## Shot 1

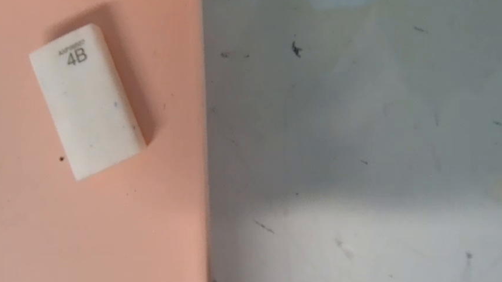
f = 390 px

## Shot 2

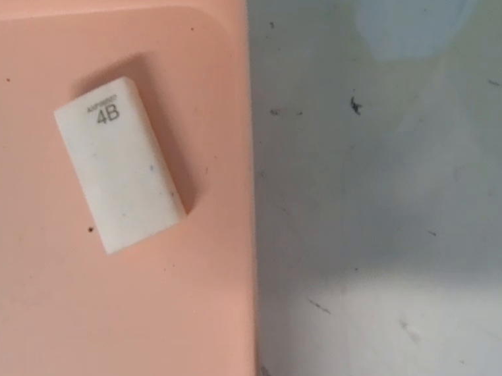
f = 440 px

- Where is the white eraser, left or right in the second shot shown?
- Left
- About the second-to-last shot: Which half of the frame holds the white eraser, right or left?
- Left
